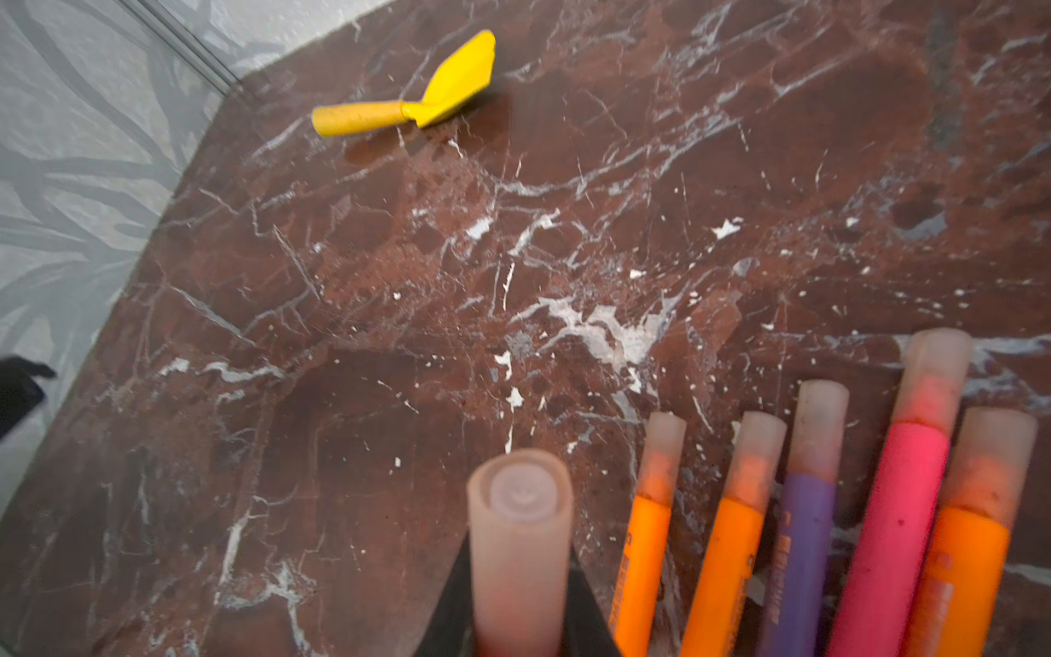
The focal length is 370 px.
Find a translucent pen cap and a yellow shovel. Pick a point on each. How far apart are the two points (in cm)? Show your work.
Translucent pen cap: at (939, 347), depth ~ 13.7 cm
Yellow shovel: at (465, 71), depth ~ 32.1 cm
Gap in the image plane ~ 29.4 cm
Depth gap = 32.1 - 13.7 = 18.4 cm
Total distance = sqrt(gap in the image plane**2 + depth gap**2) = sqrt(29.4**2 + 18.4**2) = 34.7 cm
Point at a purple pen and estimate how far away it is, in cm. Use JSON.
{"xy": [793, 585], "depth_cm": 13.0}
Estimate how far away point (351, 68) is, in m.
0.456
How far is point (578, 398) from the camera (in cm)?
19.6
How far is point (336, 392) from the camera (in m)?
0.268
